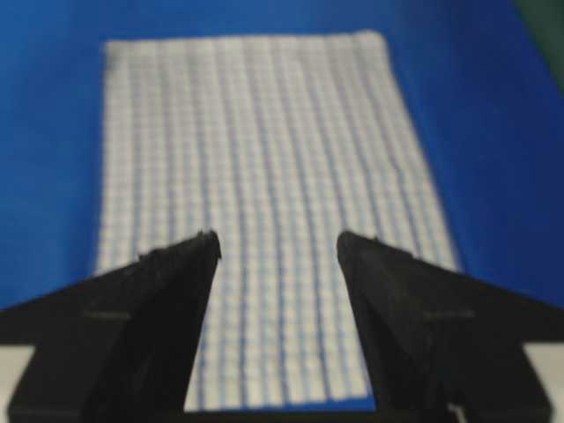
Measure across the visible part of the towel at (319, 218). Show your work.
Actual size ≈ 26.9 cm
Opposite edges: (100, 228), (442, 213)
Size in pixels = √((442 − 100)² + (228 − 213)²) = 342 px
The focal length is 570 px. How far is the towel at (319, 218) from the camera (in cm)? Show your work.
Distance = focal length × actual size ÷ size in pixels = 570 × 26.9 ÷ 342 = 44.8 cm
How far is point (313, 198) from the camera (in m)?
0.462
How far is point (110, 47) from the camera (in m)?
0.549
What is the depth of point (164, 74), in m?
0.532
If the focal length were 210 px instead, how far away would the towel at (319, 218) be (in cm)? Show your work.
Distance = focal length × actual size ÷ size in pixels = 210 × 26.9 ÷ 342 = 16.5 cm
